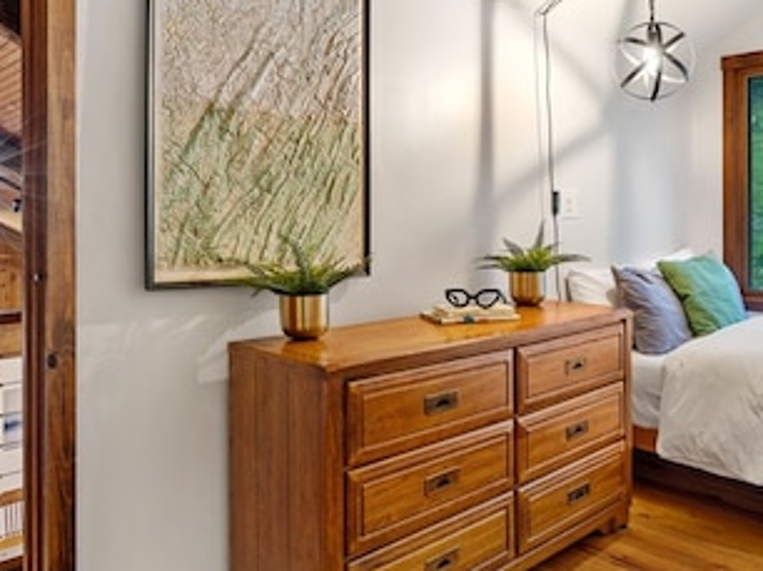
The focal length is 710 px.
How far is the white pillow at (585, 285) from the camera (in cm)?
328.5
